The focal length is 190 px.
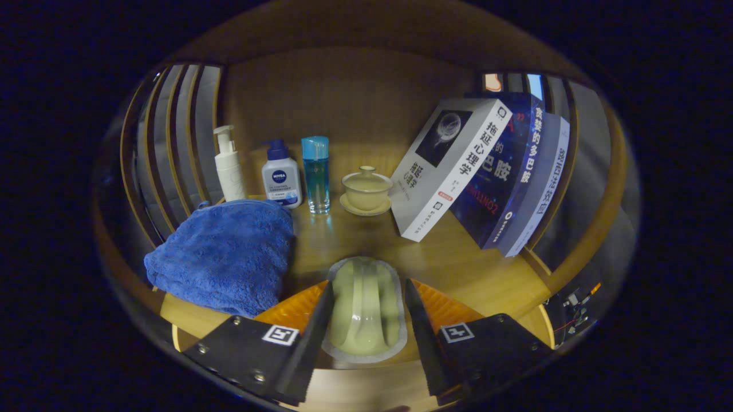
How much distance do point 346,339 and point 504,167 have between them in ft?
0.867

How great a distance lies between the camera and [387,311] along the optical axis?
0.119m

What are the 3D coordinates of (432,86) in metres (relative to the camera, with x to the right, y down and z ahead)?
(0.117, -0.280, 0.262)

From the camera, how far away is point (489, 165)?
0.714 ft

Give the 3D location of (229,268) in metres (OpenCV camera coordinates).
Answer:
(-0.121, 0.054, 0.120)

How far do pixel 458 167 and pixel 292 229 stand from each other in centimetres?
21.8

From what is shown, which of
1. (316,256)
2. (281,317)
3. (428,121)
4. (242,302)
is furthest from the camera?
(428,121)

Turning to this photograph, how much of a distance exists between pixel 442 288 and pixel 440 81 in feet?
1.321

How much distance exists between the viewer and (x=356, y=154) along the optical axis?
0.336 m

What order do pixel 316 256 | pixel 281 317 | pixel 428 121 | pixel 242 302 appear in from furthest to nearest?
pixel 428 121 > pixel 316 256 > pixel 242 302 > pixel 281 317

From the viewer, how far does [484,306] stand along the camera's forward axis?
156 millimetres

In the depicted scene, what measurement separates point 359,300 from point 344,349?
0.148 feet

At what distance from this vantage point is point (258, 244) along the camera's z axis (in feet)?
0.515

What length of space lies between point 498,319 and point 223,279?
189 mm

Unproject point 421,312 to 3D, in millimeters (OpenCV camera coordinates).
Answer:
(31, 68, 95)

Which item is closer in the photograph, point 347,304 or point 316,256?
point 347,304

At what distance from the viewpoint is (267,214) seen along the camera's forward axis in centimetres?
19.7

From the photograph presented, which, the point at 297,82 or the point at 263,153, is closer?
the point at 297,82

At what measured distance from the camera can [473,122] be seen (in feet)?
0.583

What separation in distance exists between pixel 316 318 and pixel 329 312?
0.027 m

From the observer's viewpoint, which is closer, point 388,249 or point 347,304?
point 347,304

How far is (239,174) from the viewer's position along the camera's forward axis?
0.821ft

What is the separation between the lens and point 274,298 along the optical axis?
13.1cm
